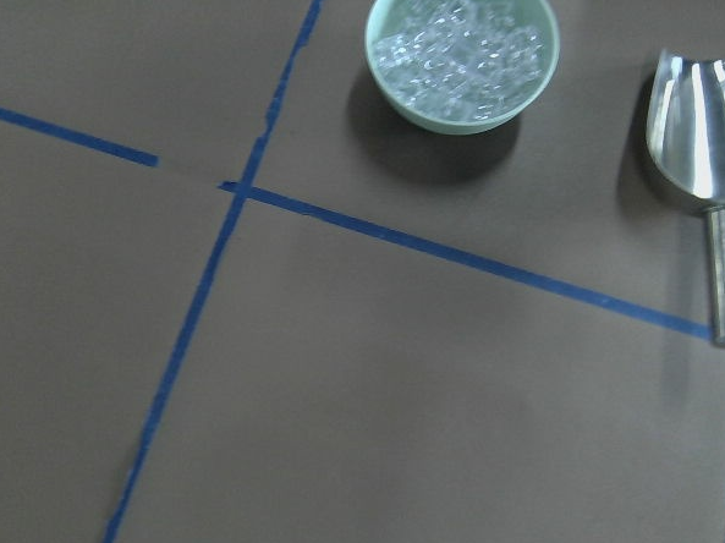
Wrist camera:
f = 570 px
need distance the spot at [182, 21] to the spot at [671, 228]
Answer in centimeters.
about 42.2 cm
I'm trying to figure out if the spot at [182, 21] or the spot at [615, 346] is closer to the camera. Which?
the spot at [615, 346]
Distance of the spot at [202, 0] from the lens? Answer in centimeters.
about 47.4 cm
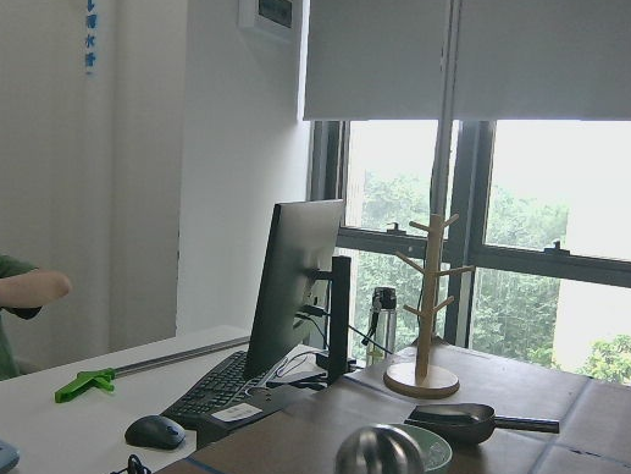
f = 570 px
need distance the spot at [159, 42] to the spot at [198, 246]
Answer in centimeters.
about 87.7 cm
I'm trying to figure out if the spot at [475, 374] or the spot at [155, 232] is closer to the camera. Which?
the spot at [475, 374]
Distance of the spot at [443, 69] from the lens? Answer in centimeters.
about 139.5 cm
